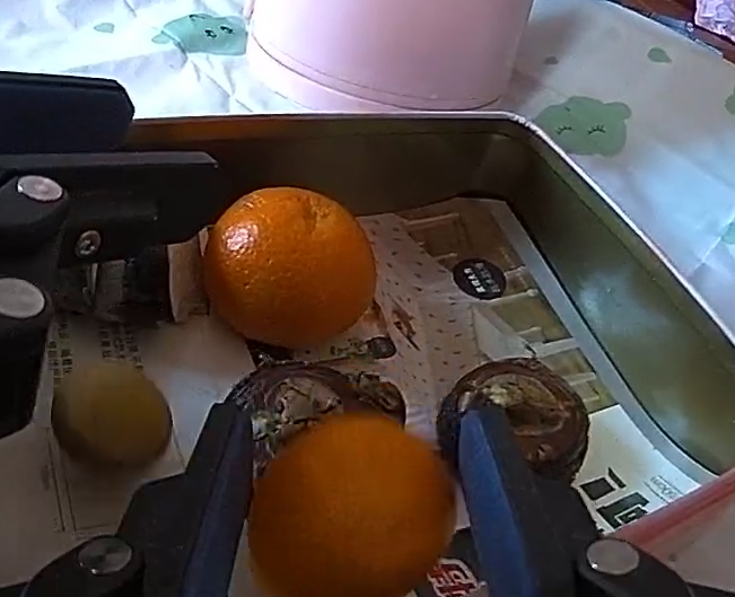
whats closer to the camera the spot at pixel (195, 316) or the spot at pixel (335, 23)

the spot at pixel (195, 316)

whats closer to the camera the spot at pixel (592, 497) or the spot at pixel (10, 455)

the spot at pixel (10, 455)

whats closer to the camera the spot at pixel (178, 324) or the spot at pixel (326, 546)

the spot at pixel (326, 546)

Say how far the spot at pixel (326, 546) is from the spot at pixel (195, 316).

approx. 0.104 metres

What's the depth to the spot at pixel (607, 439)?

approx. 0.195 metres

How far is it from the spot at pixel (335, 23) over to the spot at pixel (10, 455)?

approx. 0.220 metres

Could you work out the distance between the spot at pixel (592, 497) and the spot at pixel (178, 324)?

approx. 0.124 metres

